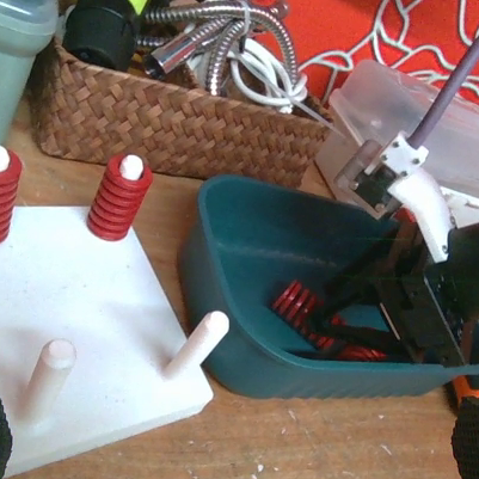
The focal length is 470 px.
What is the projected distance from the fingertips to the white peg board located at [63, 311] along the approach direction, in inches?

Approximately 6.1 in.

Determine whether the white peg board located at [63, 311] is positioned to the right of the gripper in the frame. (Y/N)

N.

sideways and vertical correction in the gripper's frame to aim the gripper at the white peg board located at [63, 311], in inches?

Left 3.8 in, then down 2.8 in.

